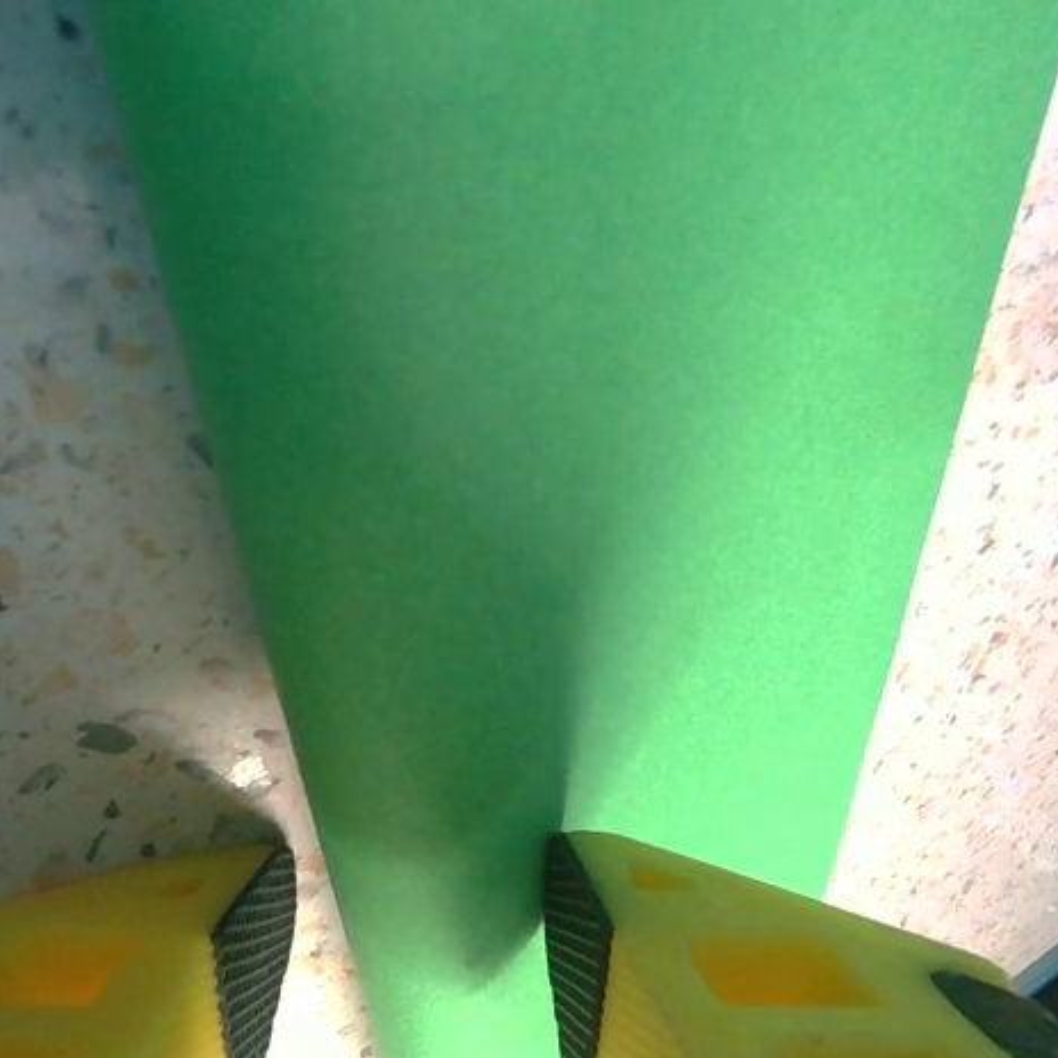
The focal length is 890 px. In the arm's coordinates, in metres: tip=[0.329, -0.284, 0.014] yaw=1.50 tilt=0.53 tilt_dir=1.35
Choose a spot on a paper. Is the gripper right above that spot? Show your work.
Paper: pixel (582, 411)
Where the gripper would land: (409, 869)
Offset right in the picture ≈ 0.018 m
Offset up in the picture ≈ 0.047 m
Picture right, in the arm's axes = (cos(yaw), sin(yaw)) = (cos(1.50), sin(1.50)) = (0.071, 0.997)
Picture up, in the arm's axes = (-sin(yaw), cos(yaw)) = (-0.997, 0.071)
Move = offset right · picture right + offset up · picture up = 0.018 · (0.071, 0.997) + 0.047 · (-0.997, 0.071) = (-0.046, 0.021) m
Goal = tip + move = (0.329, -0.284) + (-0.046, 0.021) = (0.283, -0.263) m
Distance to move = √((-0.046)² + 0.021²) = 0.051 m
Lined up (within 0.02 m)? 0.051 ≥ 0.02, so no
